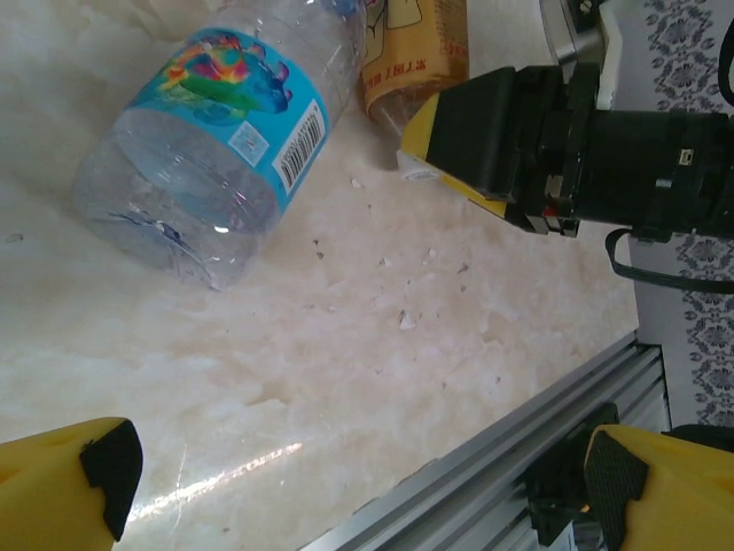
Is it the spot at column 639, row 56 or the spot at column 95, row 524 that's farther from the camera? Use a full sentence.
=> Of the spot at column 639, row 56 and the spot at column 95, row 524, the camera is farther from the spot at column 639, row 56.
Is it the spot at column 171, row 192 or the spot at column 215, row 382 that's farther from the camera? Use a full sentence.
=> Of the spot at column 171, row 192 and the spot at column 215, row 382, the camera is farther from the spot at column 215, row 382.
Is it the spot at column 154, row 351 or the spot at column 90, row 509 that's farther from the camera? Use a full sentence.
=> Of the spot at column 154, row 351 and the spot at column 90, row 509, the camera is farther from the spot at column 154, row 351.
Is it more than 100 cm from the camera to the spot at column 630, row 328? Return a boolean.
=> False
